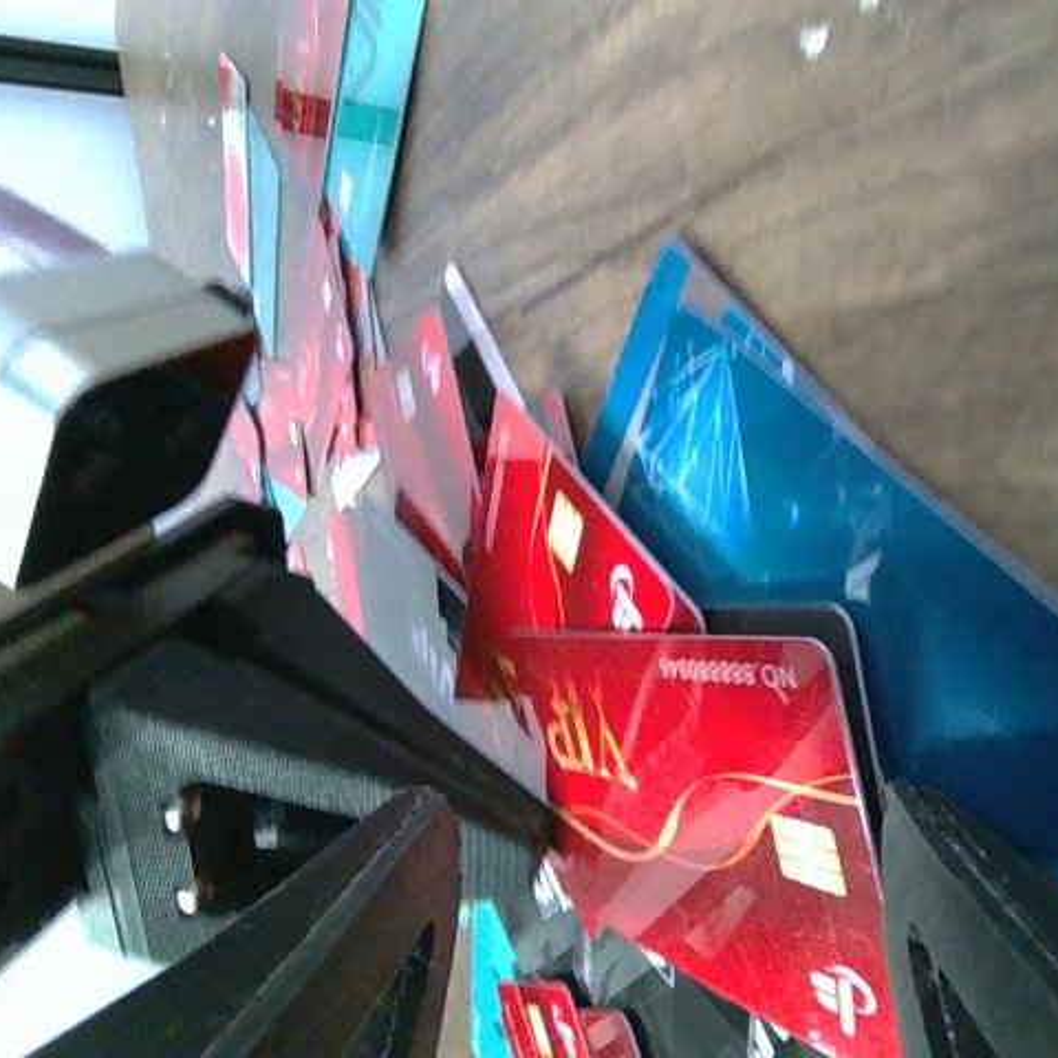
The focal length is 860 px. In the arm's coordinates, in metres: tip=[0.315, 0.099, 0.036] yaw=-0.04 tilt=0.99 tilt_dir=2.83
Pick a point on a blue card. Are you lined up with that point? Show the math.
Blue card: pixel (902, 596)
Where the gripper would land, going straight down: (788, 794)
Offset right in the picture ≈ 0.011 m
Offset up in the picture ≈ 0.026 m
Picture right, in the arm's axes = (cos(yaw), sin(yaw)) = (cos(-0.04), sin(-0.04)) = (0.999, -0.040)
Picture up, in the arm's axes = (-sin(yaw), cos(yaw)) = (0.040, 0.999)
Move = offset right * picture right + offset up * picture up = 0.011 * (0.999, -0.040) + 0.026 * (0.040, 0.999) = (0.012, 0.026) m
New position = tip + move = (0.315, 0.099) + (0.012, 0.026) = (0.327, 0.125) m
Distance to move = sqrt(0.012^2 + 0.026^2) = 0.029 m
Lined up (within 0.02 m)? 0.029 >= 0.02, so no
